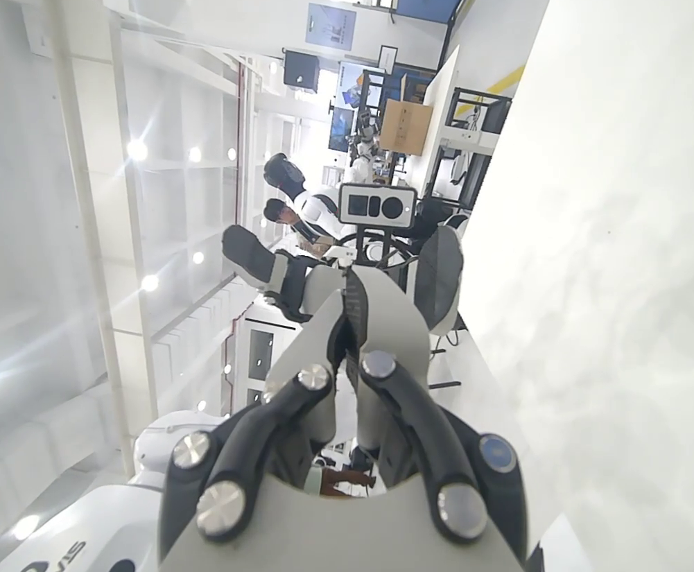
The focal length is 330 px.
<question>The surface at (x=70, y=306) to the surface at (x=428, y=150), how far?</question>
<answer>Estimated: 3.91 m.</answer>
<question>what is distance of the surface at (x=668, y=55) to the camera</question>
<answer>It's roughly 0.23 m from the lens.</answer>
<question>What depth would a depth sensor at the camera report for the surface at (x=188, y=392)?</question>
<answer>Its depth is about 4.78 m.</answer>
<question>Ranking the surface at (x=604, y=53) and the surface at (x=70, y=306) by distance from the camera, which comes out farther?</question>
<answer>Probably the surface at (x=70, y=306).</answer>
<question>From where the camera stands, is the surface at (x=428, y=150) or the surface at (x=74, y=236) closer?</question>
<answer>The surface at (x=428, y=150) is the nearer one.</answer>
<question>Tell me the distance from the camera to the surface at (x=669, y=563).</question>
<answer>Somewhere near 0.15 m.</answer>
